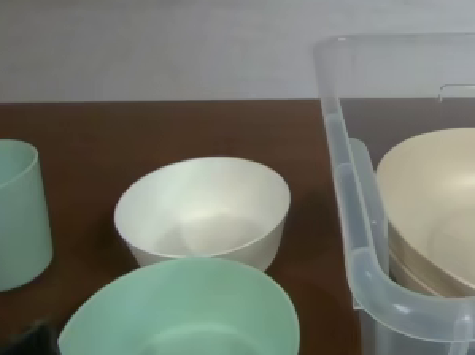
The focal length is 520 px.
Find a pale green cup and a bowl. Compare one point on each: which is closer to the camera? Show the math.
Pale green cup: at (0, 211), depth: about 31.4 cm
Bowl: at (205, 208), depth: about 40.4 cm
Compare the depths: 31.4 < 40.4
Answer: pale green cup
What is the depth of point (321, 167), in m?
0.488
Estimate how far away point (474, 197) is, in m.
0.383
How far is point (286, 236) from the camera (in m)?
0.397
